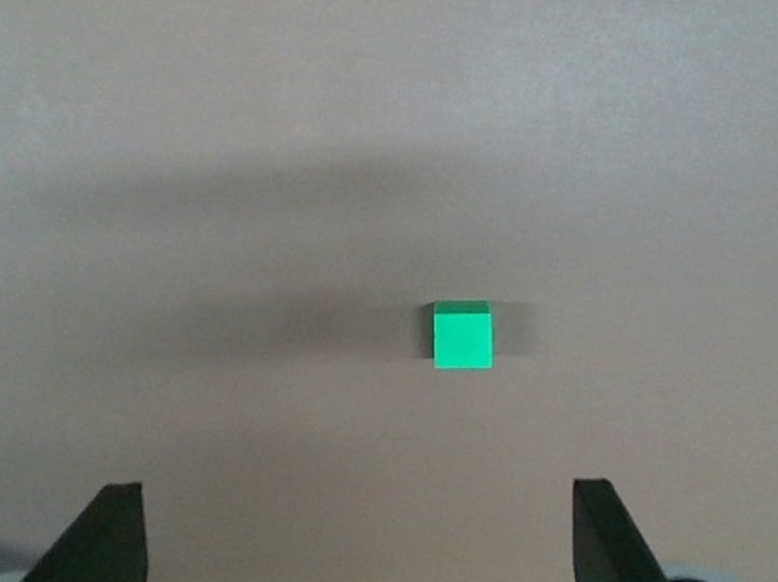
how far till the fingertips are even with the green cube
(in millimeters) About 284 mm.
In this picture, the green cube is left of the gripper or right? Right.
